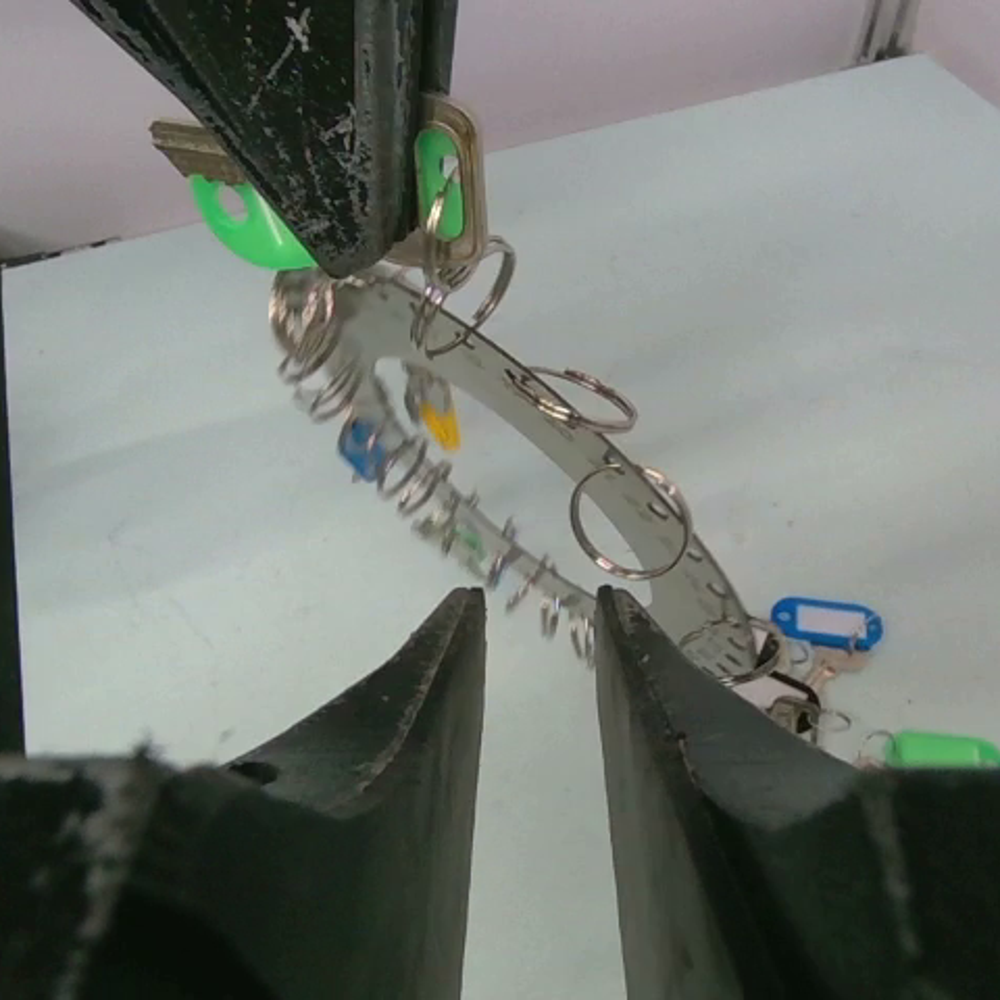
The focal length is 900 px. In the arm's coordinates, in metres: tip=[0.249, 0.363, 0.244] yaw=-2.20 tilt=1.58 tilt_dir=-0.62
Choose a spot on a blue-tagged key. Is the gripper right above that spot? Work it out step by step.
Blue-tagged key: pixel (826, 623)
Going straight down, the gripper lands at: (553, 956)
Gap right in the picture ≈ 0.122 m
Gap up in the picture ≈ 0.135 m
Picture right, in the arm's axes = (cos(yaw), sin(yaw)) = (cos(-2.20), sin(-2.20)) = (-0.589, -0.808)
Picture up, in the arm's axes = (-sin(yaw), cos(yaw)) = (0.808, -0.589)
Move = gap right × picture right + gap up × picture up = 0.122 × (-0.589, -0.808) + 0.135 × (0.808, -0.589) = (0.037, -0.178) m
Target = tip + move = (0.249, 0.363) + (0.037, -0.178) = (0.286, 0.185) m
Distance to move = √(0.037² + (-0.178)²) = 0.182 m
Lined up (within 0.02 m)? 0.182 ≥ 0.02, so no
